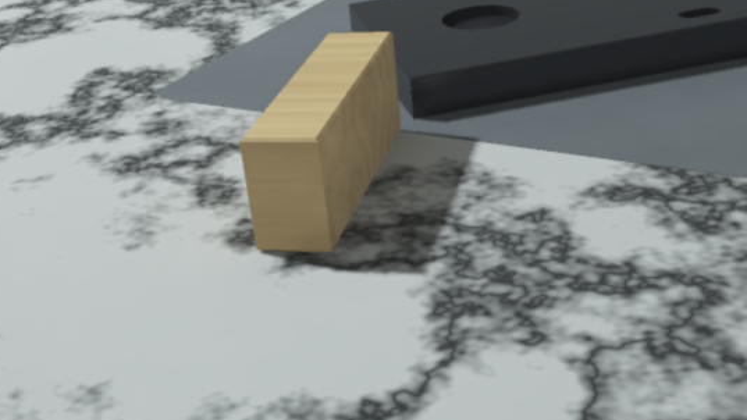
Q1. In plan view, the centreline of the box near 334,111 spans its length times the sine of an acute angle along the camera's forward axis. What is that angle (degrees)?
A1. 76°

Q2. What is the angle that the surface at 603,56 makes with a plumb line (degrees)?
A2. 0°

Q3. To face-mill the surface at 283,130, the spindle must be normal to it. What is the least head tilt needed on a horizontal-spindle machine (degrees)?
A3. 90°

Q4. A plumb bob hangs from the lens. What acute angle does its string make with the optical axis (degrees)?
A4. 64°

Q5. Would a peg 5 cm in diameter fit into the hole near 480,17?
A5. Nope

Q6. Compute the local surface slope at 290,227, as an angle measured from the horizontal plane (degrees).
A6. 90°

